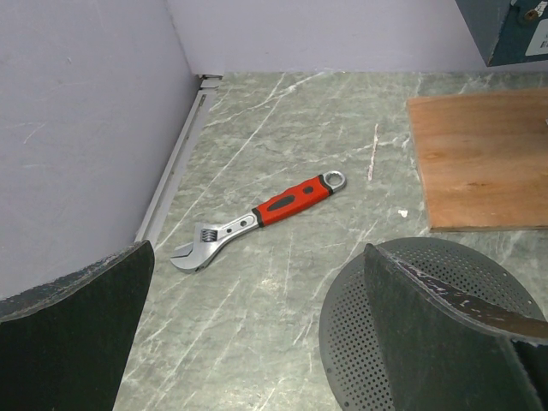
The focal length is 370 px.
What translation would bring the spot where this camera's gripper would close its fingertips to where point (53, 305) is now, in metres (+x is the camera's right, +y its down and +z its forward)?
(-0.043, 0.004, -0.066)

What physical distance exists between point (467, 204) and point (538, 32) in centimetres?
29.8

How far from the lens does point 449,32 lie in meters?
0.55

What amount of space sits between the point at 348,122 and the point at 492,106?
0.20 m

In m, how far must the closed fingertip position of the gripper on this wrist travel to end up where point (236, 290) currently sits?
0.32

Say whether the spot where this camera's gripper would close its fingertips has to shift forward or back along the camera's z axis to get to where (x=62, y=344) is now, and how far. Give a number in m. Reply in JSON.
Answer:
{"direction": "back", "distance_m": 0.063}

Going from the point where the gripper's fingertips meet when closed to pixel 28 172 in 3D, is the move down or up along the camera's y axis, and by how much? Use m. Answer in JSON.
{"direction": "up", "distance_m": 0.053}

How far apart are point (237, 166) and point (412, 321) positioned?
1.565ft

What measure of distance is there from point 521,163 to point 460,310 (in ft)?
1.57

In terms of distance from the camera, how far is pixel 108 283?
10.9 centimetres

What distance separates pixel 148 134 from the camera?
578mm

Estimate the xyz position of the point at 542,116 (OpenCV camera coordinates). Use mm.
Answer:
(365, -122, 500)

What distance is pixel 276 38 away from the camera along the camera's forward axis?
2.005 feet

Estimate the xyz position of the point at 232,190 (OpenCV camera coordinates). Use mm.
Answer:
(-60, -22, 536)

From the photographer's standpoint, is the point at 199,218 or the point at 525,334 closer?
the point at 525,334

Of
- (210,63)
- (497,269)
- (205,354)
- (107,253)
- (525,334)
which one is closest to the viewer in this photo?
(525,334)

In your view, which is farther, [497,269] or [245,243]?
[245,243]

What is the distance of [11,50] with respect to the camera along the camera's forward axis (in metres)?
0.35

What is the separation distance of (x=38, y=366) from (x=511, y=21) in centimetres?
23.3

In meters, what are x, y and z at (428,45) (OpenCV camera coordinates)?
(0.238, -0.246, 0.568)

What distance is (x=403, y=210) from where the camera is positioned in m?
0.47

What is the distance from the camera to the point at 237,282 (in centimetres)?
45.8

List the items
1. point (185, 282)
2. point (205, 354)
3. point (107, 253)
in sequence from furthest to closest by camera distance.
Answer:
point (107, 253), point (185, 282), point (205, 354)

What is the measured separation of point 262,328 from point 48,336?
0.36 metres

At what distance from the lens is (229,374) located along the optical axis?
0.40 meters

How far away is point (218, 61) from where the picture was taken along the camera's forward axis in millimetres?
673
